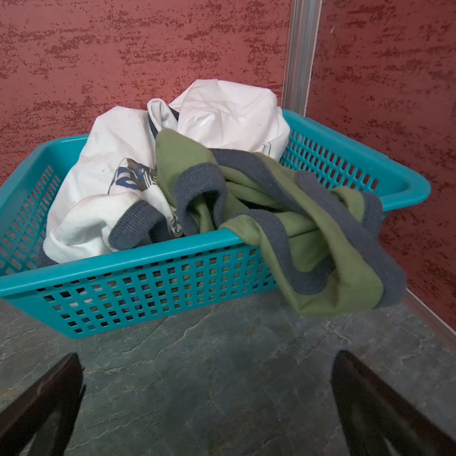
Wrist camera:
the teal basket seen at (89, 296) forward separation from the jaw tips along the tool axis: 8 cm
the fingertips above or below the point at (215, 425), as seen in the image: above
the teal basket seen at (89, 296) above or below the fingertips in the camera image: above
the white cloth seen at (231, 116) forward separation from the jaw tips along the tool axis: 30 cm
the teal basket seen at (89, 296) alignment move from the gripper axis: left by 8 cm / down by 4 cm
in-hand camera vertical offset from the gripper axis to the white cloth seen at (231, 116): up by 5 cm
